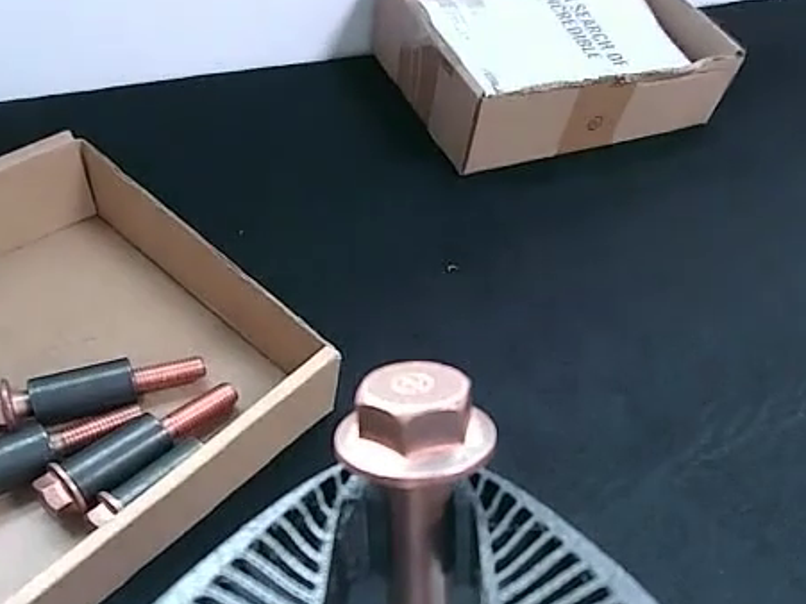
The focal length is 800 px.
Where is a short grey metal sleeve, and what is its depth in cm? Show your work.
Pixel: (63, 395)
Edges: (77, 368), (87, 415)
Apparent size = √((87 - 77)² + (415 - 368)²) = 48 px
True size ≈ 2.2 cm
Distance from the camera = focal length · true size / apparent size = 800 · 2.2 / 48 = 36.7 cm
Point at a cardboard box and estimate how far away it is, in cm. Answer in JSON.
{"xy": [485, 131], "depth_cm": 53.5}
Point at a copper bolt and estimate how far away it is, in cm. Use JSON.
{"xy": [413, 438], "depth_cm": 11.8}
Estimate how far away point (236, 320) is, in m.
0.42
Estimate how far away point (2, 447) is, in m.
0.35
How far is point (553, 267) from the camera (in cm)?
52.0
